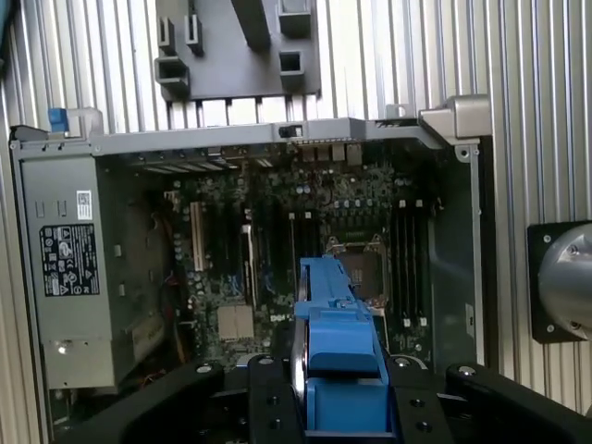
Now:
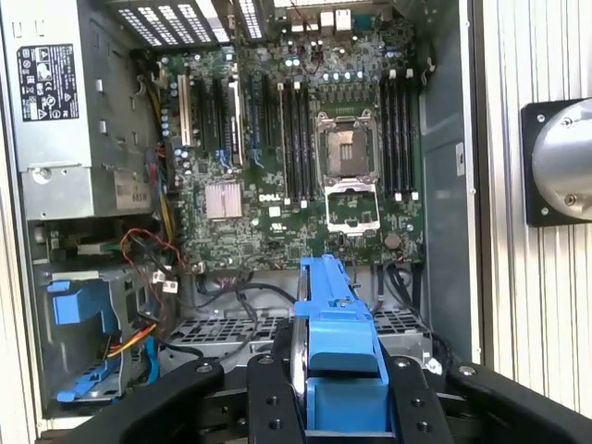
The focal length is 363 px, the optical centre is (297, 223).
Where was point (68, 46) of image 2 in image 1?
[89, 226]
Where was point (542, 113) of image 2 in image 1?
[548, 234]
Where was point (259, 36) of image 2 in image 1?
[270, 165]
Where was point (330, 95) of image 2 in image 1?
[341, 220]
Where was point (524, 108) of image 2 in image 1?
[529, 228]
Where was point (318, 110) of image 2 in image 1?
[329, 234]
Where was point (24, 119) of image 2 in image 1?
[46, 295]
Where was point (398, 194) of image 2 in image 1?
[406, 320]
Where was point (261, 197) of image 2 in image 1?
[272, 317]
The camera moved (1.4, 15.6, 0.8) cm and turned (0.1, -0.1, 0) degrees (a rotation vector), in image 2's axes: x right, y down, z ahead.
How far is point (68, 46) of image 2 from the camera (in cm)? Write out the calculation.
In image 1: (89, 226)
Lens distortion: small
Without the rotation = (89, 226) rotated by (-0.1, 0.1, 0) degrees = (90, 227)
Parallax in y = 227 - 46 = 181 px
Pixels from centre = 227 - 223 = 4 px
Depth = (focal length * move down - pixels from centre * move ahead) / parallax = (363 * 15.6 - 4 * 0.8) / 181 = (5662.8 - 3.2) / 181 = 5659.6 / 181 = 31.3 cm
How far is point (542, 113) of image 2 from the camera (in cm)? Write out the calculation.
In image 1: (548, 234)
Lens distortion: small
Without the rotation = (548, 234) rotated by (-0.1, 0.1, 0) degrees = (549, 235)
Parallax in y = 235 - 113 = 122 px
Pixels from centre = 235 - 223 = 12 px
Depth = (focal length * move down - pixels from centre * move ahead) / parallax = (363 * 15.6 - 12 * 0.8) / 122 = (5662.8 - 9.6) / 122 = 5653.2 / 122 = 46.3 cm
